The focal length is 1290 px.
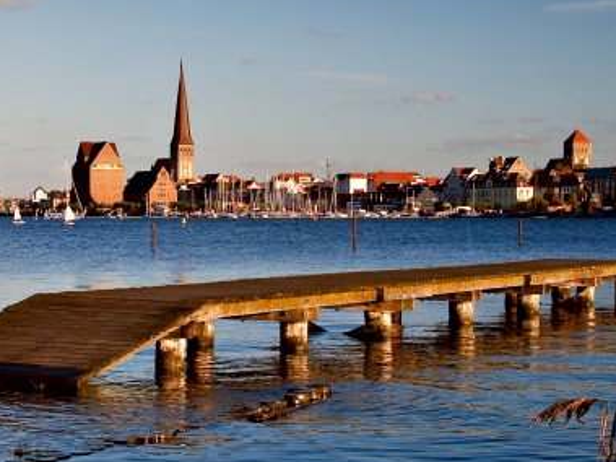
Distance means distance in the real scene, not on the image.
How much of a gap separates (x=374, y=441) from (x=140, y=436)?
9.40ft

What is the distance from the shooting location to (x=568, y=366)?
80.7 feet

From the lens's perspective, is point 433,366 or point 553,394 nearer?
point 553,394

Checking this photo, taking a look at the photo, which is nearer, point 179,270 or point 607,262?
point 607,262

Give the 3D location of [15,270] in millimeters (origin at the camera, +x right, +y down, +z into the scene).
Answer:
(-14465, 1965, 62902)

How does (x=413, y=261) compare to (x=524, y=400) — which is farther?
(x=413, y=261)

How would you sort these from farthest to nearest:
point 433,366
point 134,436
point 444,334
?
point 444,334 → point 433,366 → point 134,436

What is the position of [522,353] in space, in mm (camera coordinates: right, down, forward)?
(4397, 2538, 27108)

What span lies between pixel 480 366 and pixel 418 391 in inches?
157

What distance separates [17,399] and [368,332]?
12.1 metres

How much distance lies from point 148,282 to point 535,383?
32.2 m

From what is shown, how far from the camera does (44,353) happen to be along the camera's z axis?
65.1 feet

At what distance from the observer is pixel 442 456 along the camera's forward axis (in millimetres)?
14912

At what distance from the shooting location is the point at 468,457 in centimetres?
1483

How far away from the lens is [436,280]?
2956cm

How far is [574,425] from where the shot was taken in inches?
681

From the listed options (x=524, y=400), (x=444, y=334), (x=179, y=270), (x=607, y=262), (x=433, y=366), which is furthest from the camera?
(x=179, y=270)

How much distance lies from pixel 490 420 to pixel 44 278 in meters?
39.4

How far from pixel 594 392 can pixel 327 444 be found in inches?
287

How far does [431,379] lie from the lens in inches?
880

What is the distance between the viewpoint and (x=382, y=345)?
27992 millimetres

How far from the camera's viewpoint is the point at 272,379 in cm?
2241

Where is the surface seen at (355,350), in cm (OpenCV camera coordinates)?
(98, 250, 2714)
